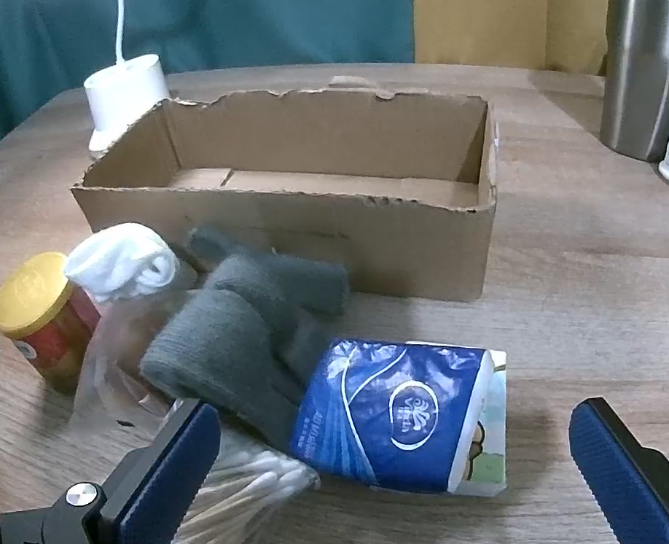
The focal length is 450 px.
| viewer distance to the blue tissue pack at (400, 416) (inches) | 6 |
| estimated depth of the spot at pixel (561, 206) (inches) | 11 |
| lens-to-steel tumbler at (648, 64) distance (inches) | 10 |
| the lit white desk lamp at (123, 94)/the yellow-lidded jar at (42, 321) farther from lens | lit white desk lamp |
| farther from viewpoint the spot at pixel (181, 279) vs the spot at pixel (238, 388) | spot at pixel (181, 279) |
